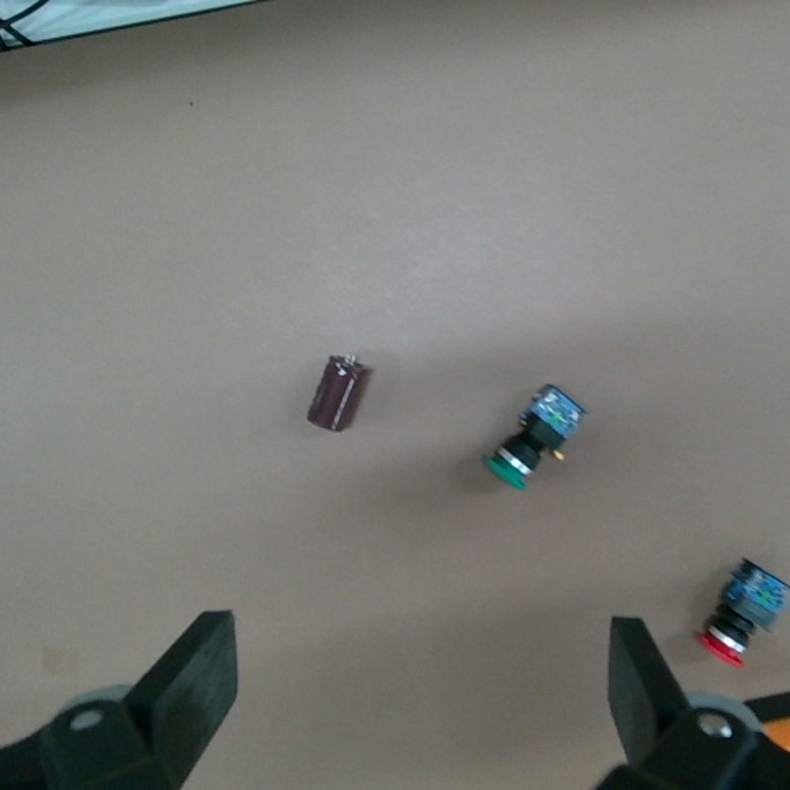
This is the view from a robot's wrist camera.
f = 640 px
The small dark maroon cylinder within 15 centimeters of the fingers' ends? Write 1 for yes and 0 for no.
0

